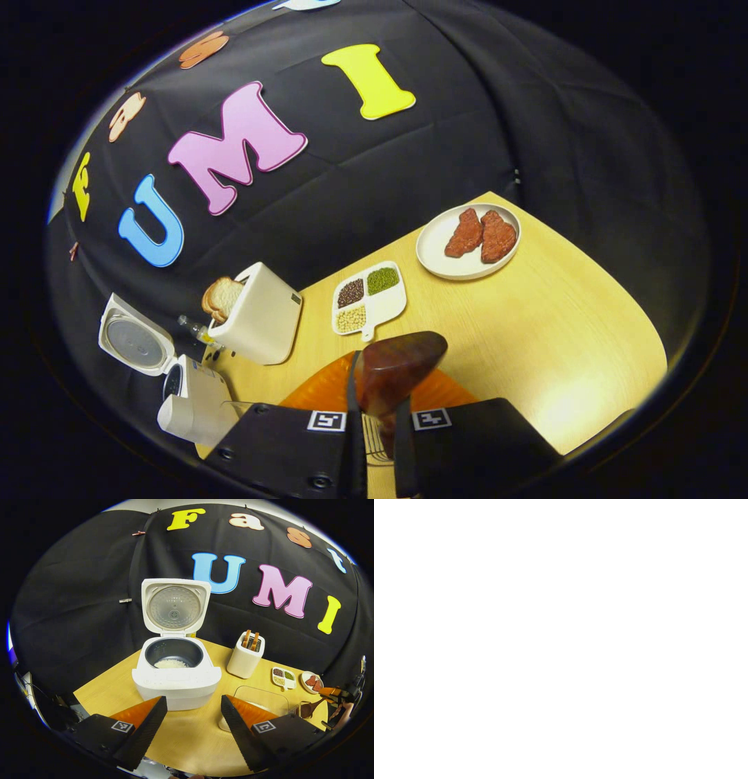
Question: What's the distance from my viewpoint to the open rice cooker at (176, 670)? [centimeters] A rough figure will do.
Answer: Roughly 29 centimeters

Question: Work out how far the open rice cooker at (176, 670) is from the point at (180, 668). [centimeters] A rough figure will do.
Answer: Roughly 1 centimeter

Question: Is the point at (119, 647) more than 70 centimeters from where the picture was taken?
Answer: Yep

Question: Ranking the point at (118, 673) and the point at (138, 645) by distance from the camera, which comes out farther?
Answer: The point at (138, 645)

